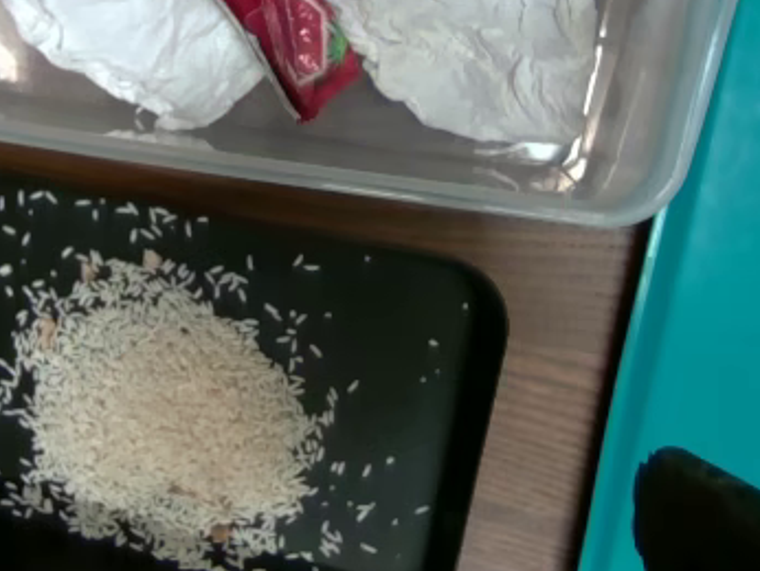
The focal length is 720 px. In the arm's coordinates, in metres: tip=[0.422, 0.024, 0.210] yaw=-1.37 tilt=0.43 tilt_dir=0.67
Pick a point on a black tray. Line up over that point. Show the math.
Black tray: at (400, 299)
Spot straight below the gripper: (395, 266)
Offset right in the picture ≈ 0.003 m
Offset up in the picture ≈ -0.015 m
Picture right, in the arm's axes = (cos(yaw), sin(yaw)) = (cos(-1.37), sin(-1.37)) = (0.199, -0.980)
Picture up, in the arm's axes = (-sin(yaw), cos(yaw)) = (0.980, 0.199)
Move = offset right × picture right + offset up × picture up = 0.003 × (0.199, -0.980) + (-0.015) × (0.980, 0.199) = (-0.014, -0.006) m
New position = tip + move = (0.422, 0.024) + (-0.014, -0.006) = (0.408, 0.018) m
Distance to move = √((-0.014)² + (-0.006)²) = 0.015 m
Lined up before the move (within 0.02 m)? 0.015 < 0.02, so yes
